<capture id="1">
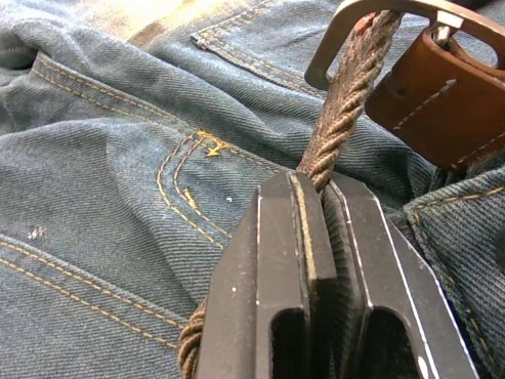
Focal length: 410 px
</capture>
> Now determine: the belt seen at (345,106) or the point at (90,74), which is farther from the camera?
The farther one is the point at (90,74).
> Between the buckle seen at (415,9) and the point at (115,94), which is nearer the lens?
Going with the buckle seen at (415,9).
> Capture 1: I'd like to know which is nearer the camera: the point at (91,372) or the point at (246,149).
The point at (91,372), by the look of it.
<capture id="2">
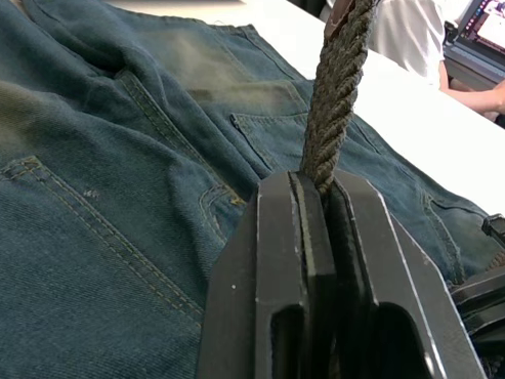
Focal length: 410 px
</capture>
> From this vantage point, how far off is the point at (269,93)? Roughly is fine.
It's 15 in away.
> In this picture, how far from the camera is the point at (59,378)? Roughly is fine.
Maybe 6 in.
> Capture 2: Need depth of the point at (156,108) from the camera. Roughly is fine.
Somewhere near 11 in.
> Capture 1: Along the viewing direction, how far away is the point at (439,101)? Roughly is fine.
It's 4 in away.
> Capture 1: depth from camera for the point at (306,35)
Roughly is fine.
About 9 in from the camera.
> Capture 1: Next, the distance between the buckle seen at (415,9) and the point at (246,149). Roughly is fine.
Around 4 in, point to point.
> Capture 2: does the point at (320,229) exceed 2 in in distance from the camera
yes
